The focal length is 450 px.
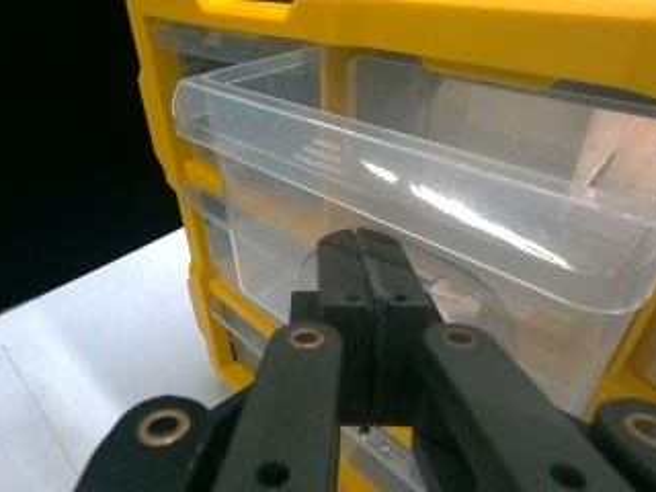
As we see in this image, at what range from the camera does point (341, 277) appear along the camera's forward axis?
94 mm

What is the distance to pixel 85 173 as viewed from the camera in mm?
1124

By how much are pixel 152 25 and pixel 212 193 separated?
9.3 centimetres

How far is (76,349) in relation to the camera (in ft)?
1.396

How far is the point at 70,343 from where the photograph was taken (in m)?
0.432

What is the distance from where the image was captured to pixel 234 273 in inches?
12.20

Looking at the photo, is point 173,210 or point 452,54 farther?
point 173,210

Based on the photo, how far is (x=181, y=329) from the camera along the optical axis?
0.449 metres

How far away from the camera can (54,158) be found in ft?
3.464

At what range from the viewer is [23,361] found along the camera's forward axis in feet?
1.355

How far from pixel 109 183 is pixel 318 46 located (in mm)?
1185

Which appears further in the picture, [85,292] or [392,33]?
[85,292]

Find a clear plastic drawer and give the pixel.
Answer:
(456,216)

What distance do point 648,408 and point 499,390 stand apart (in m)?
0.020

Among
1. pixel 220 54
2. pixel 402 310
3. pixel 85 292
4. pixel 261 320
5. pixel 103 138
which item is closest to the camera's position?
pixel 402 310

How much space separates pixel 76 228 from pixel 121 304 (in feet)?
2.779

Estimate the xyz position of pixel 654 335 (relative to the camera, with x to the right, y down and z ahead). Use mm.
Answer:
(91, 25, 127)

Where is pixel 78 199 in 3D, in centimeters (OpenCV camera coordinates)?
(-65.5, -12.1, 114.7)
